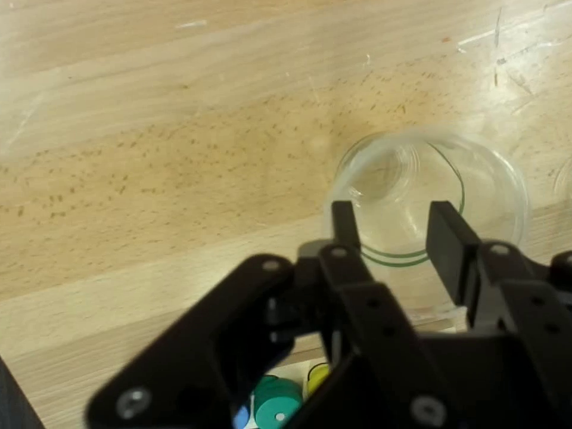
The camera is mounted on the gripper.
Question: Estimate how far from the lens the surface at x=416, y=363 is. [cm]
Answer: The estimated depth of the surface at x=416, y=363 from the camera is 7.4 cm.

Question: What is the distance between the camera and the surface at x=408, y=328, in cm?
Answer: The surface at x=408, y=328 appears at a camera distance of 8.6 cm.

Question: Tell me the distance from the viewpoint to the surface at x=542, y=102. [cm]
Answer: The distance between the lens and the surface at x=542, y=102 is 28.5 cm.

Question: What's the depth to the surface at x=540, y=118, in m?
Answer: The surface at x=540, y=118 has a depth from the camera of 0.289 m.

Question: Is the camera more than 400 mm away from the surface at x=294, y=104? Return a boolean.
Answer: false

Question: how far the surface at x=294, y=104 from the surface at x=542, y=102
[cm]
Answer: The 3D distance between the surface at x=294, y=104 and the surface at x=542, y=102 comes to 17.0 cm.

